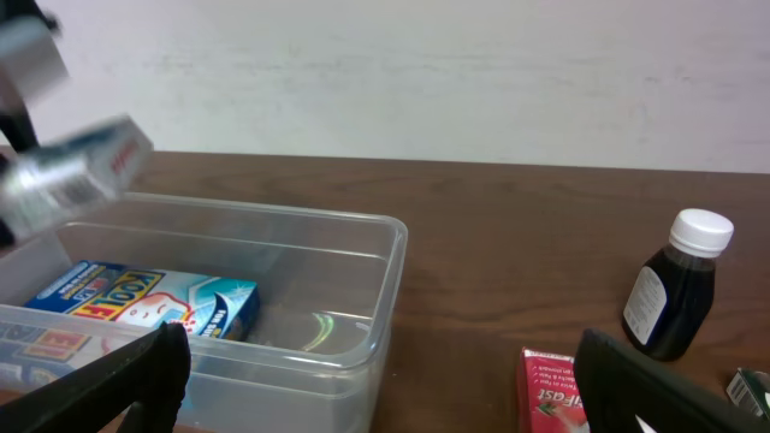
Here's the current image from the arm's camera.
Which way must the camera pan, right or left, for the white cap at pixel column 702, row 229 to leave the frame without ever passing the middle? left
Which border of the image, right or left, is nearer to the red box at pixel column 551, row 414? right
Where would you grab the white cap at pixel column 702, row 229, its left or right side, to pull it out toward the nearest side edge of the image? right
